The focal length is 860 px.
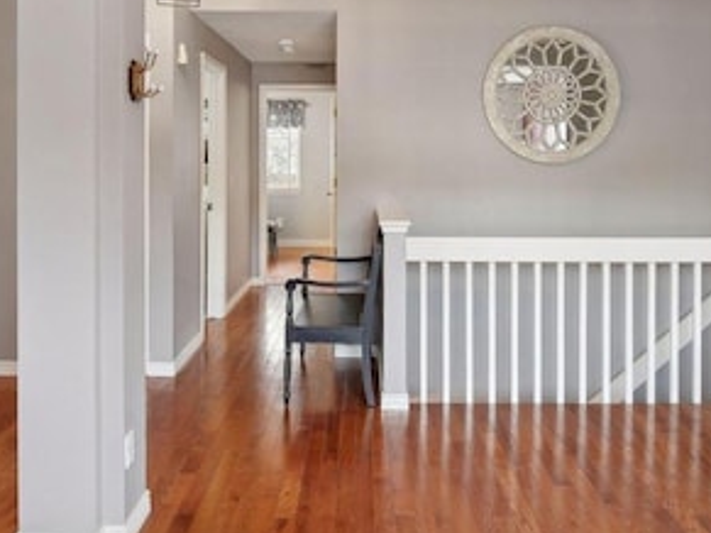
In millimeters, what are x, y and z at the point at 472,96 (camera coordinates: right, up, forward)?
(734, 1068, 5329)

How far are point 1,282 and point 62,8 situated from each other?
2.88 metres

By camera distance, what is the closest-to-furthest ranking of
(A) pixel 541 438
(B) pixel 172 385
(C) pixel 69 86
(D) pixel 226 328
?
(C) pixel 69 86 → (A) pixel 541 438 → (B) pixel 172 385 → (D) pixel 226 328

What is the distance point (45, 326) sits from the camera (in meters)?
2.77

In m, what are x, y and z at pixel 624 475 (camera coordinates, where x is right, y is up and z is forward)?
(1.10, -0.84, 3.60)

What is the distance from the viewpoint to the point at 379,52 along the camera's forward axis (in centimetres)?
535

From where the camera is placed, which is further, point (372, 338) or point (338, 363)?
point (338, 363)

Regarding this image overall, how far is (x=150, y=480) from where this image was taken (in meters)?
3.58

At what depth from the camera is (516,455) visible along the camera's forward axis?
3.83m

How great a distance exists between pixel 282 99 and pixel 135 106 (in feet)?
30.1

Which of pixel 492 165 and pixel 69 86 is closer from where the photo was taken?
pixel 69 86

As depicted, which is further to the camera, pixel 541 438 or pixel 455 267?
pixel 455 267

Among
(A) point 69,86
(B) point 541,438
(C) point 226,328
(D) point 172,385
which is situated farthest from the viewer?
(C) point 226,328

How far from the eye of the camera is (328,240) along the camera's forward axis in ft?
41.8

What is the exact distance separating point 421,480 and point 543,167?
251 cm

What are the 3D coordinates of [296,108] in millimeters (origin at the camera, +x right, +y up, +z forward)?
(-845, 2289, 12318)

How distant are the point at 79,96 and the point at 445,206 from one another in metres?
3.11

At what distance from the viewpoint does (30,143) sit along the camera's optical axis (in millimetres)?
2698

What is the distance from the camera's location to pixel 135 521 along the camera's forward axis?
3.03 m

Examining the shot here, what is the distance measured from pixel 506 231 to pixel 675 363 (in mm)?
1264

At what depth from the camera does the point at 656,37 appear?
524 centimetres

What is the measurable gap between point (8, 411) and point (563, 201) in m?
3.39

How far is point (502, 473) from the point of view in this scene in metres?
3.62
